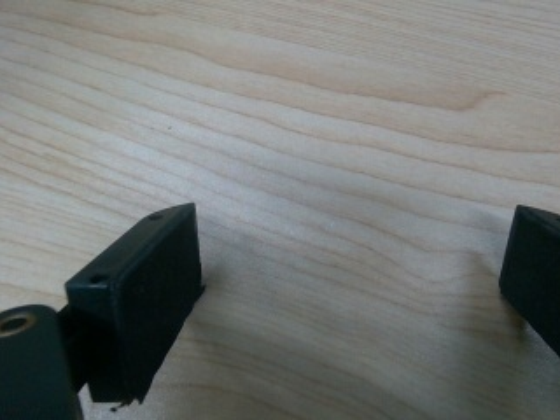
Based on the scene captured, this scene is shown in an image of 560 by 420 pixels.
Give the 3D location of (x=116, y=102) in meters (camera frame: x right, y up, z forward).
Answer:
(-0.057, 0.037, 0.137)

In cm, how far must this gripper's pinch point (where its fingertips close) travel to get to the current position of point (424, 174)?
3.1

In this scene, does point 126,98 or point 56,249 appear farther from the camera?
point 126,98

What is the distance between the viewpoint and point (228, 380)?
0.303 ft

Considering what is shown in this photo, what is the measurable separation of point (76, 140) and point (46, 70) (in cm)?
3.8

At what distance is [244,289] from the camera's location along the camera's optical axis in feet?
0.336

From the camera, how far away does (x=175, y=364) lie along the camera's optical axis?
3.75 inches

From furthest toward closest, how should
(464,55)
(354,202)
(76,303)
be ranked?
(464,55) > (354,202) > (76,303)

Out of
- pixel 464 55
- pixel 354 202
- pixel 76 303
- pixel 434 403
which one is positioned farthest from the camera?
pixel 464 55

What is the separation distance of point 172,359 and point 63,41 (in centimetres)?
13.1

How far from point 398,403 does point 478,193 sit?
6.4 centimetres

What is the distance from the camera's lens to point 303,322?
0.097 m

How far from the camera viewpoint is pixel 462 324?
93 millimetres

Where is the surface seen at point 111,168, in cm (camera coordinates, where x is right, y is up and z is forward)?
(-5.3, 1.3, 12.4)

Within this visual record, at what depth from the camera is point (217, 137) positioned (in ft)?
0.416

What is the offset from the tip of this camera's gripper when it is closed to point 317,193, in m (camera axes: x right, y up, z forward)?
(-0.007, 0.011, 0.003)

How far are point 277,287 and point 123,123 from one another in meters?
0.078

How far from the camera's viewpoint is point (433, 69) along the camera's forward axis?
133 mm

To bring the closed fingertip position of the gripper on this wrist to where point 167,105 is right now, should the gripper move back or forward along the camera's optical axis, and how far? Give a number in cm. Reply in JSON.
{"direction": "forward", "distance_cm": 2.4}

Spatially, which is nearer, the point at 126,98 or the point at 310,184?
the point at 310,184

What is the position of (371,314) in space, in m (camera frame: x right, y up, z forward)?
(0.024, -0.027, 0.096)

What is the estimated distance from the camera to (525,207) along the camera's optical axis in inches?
3.06

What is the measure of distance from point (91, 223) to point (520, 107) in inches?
5.60

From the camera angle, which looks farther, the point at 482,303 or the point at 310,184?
the point at 310,184

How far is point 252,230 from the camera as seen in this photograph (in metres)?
0.110

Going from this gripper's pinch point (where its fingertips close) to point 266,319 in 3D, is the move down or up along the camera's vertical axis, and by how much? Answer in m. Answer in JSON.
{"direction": "down", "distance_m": 0.022}

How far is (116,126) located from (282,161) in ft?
0.191
